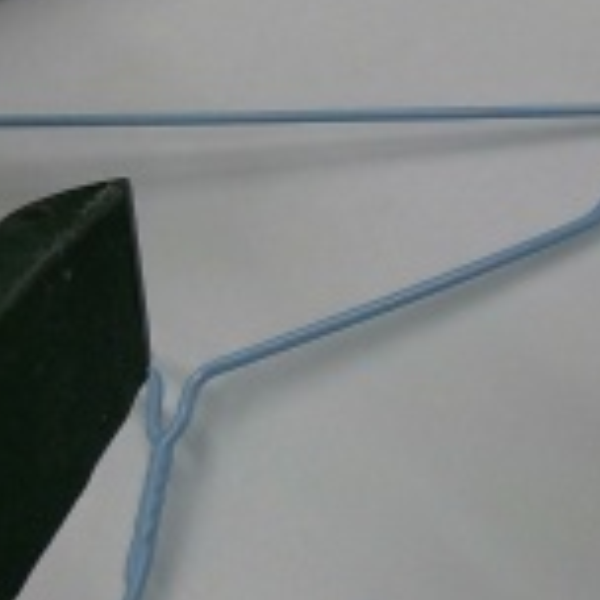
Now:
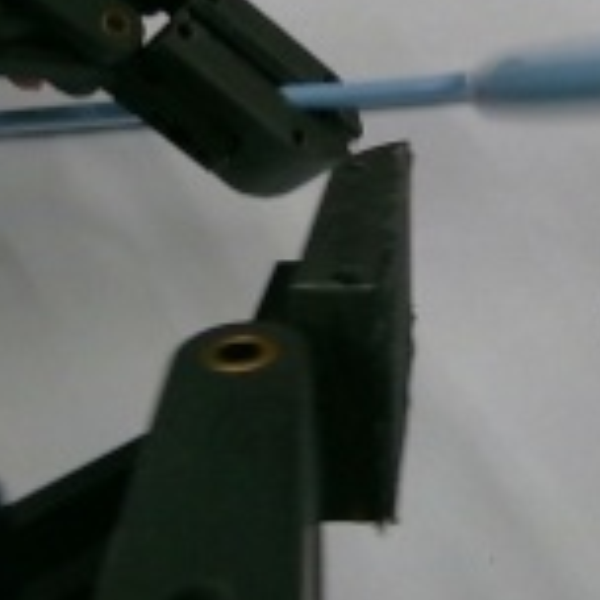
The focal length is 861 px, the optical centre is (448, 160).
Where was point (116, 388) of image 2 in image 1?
out of view
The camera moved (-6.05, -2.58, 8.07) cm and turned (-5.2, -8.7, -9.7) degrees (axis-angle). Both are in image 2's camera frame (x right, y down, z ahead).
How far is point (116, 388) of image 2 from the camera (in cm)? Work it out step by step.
Same point in image 1: out of view, so can't triangulate
Depth ≈ 18.7 cm
